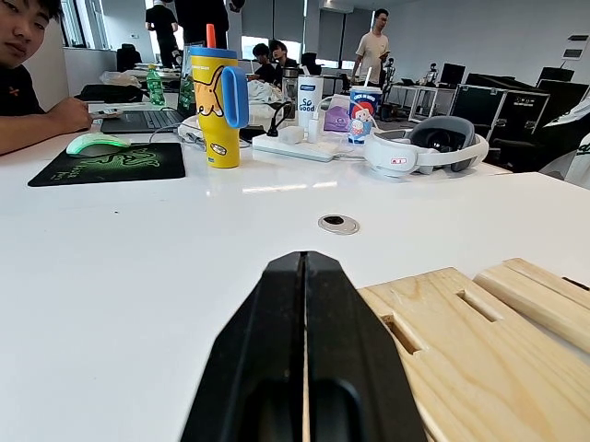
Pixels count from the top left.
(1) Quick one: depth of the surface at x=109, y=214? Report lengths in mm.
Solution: The depth is 383 millimeters.
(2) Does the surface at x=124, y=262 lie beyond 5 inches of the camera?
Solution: yes
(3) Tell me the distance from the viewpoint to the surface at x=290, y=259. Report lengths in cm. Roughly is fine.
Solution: 9 centimeters.
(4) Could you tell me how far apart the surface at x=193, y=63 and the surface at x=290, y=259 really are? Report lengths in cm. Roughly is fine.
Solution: Approximately 55 centimeters.
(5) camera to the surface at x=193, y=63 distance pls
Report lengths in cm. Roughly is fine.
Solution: Somewhere near 50 centimeters.
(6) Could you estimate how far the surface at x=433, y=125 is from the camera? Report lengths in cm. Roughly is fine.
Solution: 70 centimeters.
